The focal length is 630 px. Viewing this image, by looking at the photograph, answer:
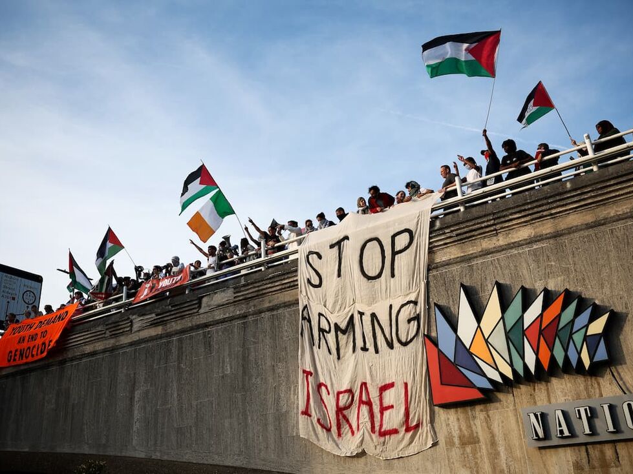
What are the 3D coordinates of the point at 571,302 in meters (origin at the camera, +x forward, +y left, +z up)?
(9.91, -4.03, -1.04)

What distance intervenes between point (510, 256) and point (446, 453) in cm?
351

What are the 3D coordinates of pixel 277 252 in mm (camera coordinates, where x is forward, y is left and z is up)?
(14395, 891, -365)

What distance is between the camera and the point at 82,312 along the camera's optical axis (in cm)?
2064

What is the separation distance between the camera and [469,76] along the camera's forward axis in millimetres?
13262

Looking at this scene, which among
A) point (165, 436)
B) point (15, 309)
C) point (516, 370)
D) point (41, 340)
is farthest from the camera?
point (15, 309)

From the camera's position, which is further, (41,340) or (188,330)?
(41,340)

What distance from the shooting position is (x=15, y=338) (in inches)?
784

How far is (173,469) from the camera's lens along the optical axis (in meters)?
14.3

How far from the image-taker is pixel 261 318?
45.9 ft

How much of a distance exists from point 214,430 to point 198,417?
25.4 inches

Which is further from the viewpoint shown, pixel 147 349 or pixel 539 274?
pixel 147 349

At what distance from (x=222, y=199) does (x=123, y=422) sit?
6219 millimetres

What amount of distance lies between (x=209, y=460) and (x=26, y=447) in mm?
7688

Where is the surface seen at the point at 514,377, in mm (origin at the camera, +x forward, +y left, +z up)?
(10050, -3176, -2251)

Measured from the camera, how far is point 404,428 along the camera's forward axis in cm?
1101

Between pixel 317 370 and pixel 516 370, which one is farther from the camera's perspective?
pixel 317 370

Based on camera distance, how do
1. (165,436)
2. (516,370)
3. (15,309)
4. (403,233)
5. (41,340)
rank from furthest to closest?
(15,309) > (41,340) > (165,436) > (403,233) > (516,370)

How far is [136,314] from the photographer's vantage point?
16.9 m

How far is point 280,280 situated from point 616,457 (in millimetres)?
7360

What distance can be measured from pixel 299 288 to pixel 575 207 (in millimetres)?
5748

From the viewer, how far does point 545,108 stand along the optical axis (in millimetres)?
12595

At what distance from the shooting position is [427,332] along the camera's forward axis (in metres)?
11.3
